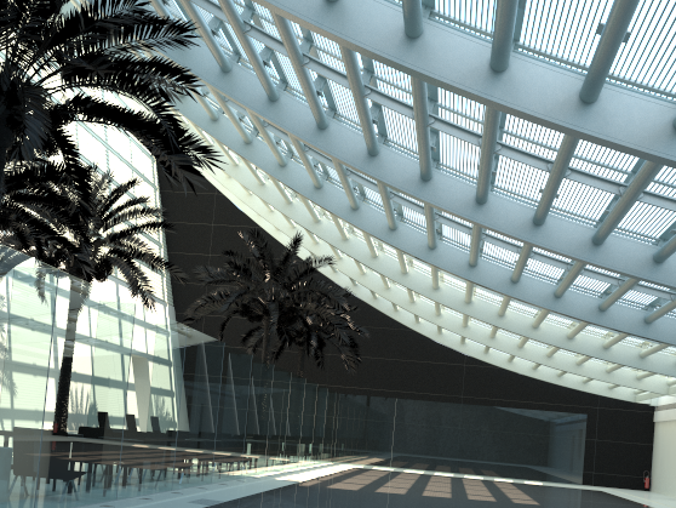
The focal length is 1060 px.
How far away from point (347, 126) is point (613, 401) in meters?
26.3

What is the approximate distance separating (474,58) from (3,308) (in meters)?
5.38

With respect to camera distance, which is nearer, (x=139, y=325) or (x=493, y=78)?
(x=493, y=78)

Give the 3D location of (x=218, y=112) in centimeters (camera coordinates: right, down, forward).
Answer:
(-272, -318, 2430)

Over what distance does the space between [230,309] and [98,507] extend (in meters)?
30.2

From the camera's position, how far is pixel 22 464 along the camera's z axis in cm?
1053

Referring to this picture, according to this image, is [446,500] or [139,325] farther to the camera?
[446,500]

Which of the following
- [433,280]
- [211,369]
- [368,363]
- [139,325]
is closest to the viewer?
[139,325]

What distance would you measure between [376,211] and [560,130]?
1244 centimetres

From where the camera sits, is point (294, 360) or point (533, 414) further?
point (294, 360)

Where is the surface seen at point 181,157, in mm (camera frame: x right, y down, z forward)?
(-1754, -1069, 11879)

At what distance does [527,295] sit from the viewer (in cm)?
2285

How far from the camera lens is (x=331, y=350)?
41.9 m

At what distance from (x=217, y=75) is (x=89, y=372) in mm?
7142

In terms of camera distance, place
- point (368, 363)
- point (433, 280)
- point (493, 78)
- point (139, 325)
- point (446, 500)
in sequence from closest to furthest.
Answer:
point (493, 78) → point (139, 325) → point (446, 500) → point (433, 280) → point (368, 363)

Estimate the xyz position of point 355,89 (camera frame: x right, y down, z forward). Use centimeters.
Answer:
(22, -214, 1422)

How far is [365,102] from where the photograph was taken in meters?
14.9

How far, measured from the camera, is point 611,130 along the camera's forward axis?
1094 centimetres

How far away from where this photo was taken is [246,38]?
1513cm

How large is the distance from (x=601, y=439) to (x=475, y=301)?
14.1 m

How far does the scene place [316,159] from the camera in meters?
20.8

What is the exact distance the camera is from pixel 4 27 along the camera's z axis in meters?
11.4

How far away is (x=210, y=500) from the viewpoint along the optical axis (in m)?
15.7
